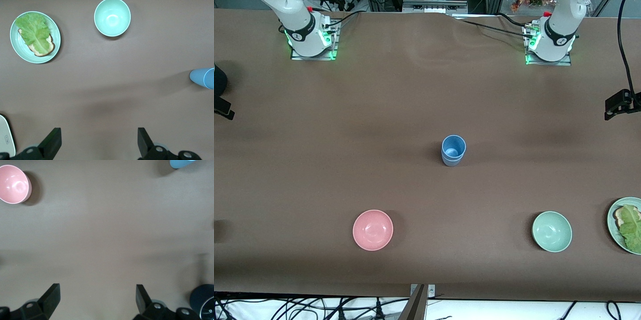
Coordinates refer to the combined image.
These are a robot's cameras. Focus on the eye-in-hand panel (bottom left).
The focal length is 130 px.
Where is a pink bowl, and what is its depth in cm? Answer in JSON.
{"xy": [13, 184], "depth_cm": 52.0}
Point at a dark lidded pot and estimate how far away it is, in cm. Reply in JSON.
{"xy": [204, 300], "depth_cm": 51.0}
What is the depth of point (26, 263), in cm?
59.1
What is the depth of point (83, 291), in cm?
60.8
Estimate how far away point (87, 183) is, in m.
0.516
